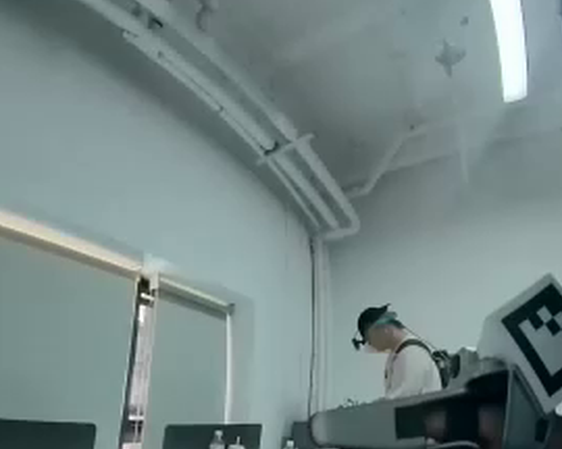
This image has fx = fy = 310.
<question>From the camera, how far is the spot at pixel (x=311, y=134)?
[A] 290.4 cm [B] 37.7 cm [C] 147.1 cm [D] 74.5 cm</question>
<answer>A</answer>
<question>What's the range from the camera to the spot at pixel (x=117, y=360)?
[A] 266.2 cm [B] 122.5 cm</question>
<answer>B</answer>
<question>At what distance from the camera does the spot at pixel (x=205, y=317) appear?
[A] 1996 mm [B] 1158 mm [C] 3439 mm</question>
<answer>A</answer>
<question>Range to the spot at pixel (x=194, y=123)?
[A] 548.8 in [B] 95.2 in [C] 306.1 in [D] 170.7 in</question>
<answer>B</answer>
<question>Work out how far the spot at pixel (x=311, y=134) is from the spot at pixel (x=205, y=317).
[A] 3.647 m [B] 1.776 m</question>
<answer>B</answer>
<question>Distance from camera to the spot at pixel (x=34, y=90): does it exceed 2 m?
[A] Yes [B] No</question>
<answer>B</answer>
